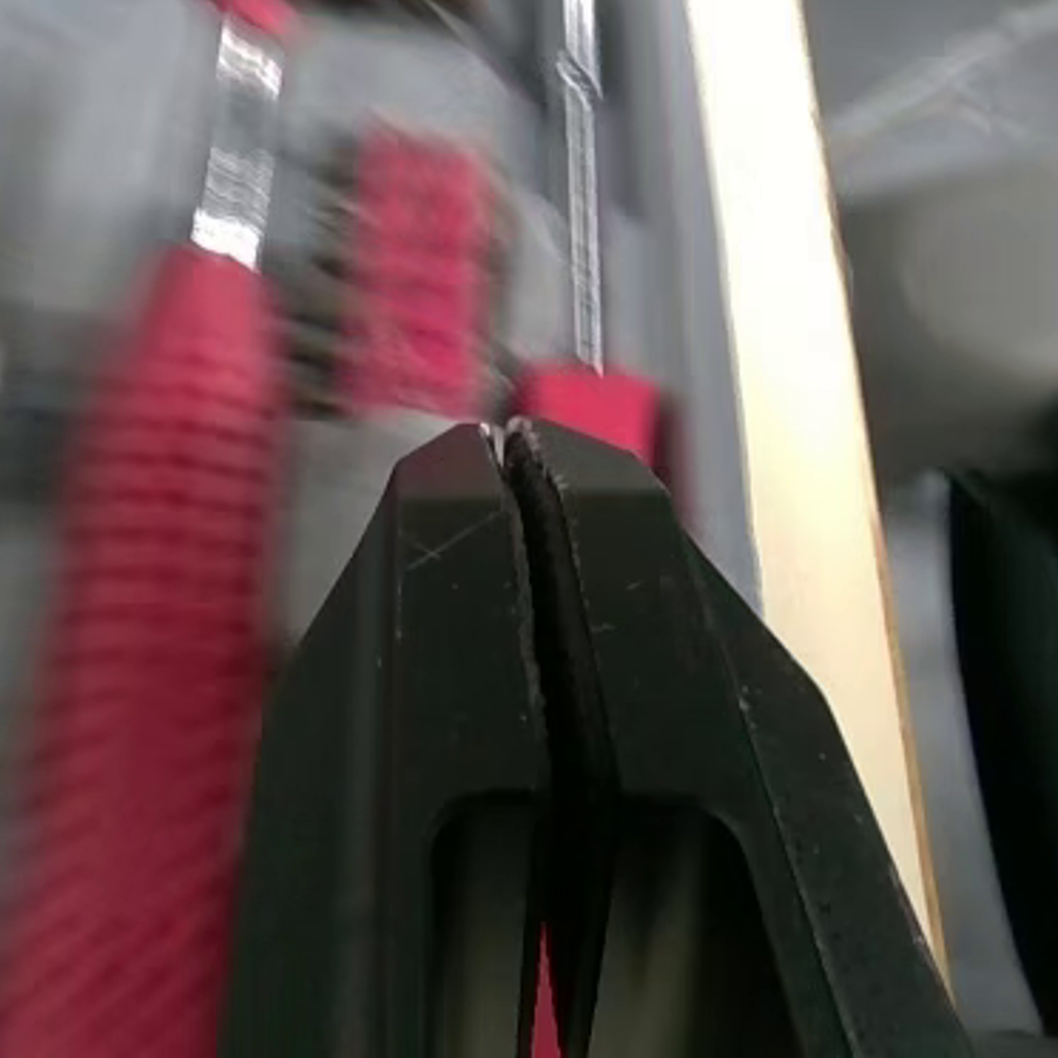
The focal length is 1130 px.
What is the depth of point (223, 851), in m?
0.111
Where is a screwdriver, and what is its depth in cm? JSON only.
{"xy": [109, 931], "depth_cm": 10.4}
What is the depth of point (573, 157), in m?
0.175
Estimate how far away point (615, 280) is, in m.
0.165
